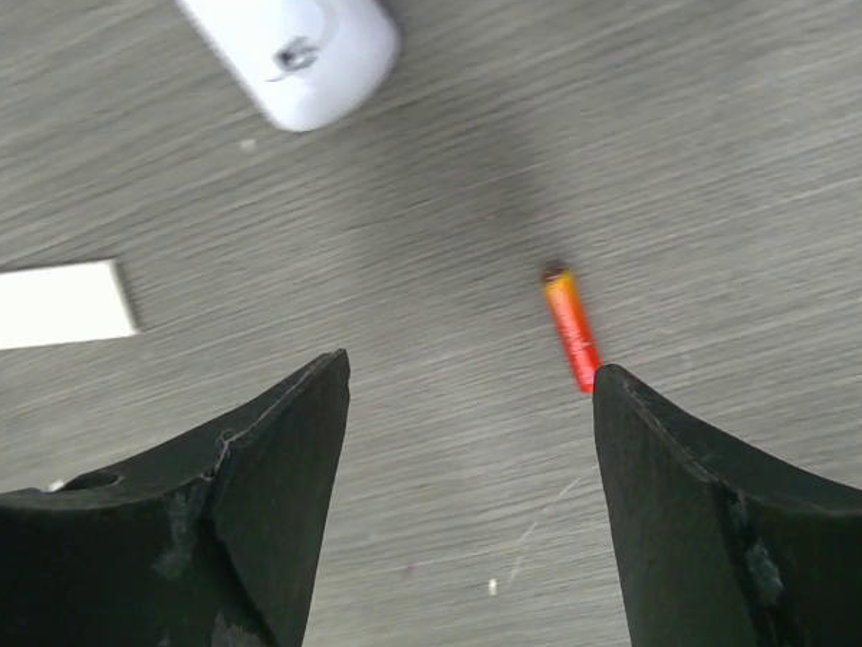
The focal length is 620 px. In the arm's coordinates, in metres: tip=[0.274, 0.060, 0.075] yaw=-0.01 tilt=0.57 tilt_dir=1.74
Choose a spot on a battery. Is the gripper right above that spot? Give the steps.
Battery: at (571, 329)
Going straight down, the gripper lands at: (494, 293)
Gap right in the picture ~ 0.026 m
Gap up in the picture ~ -0.010 m
Picture right, in the arm's axes = (cos(yaw), sin(yaw)) = (cos(-0.01), sin(-0.01)) = (1.000, -0.010)
Picture up, in the arm's axes = (-sin(yaw), cos(yaw)) = (0.010, 1.000)
Move = gap right * picture right + gap up * picture up = 0.026 * (1.000, -0.010) + (-0.010) * (0.010, 1.000) = (0.026, -0.010) m
New position = tip + move = (0.274, 0.060) + (0.026, -0.010) = (0.300, 0.050) m
Distance to move = sqrt(0.026**2 + (-0.010)**2) = 0.028 m
Lined up (within 0.02 m)? 0.028 >= 0.02, so no
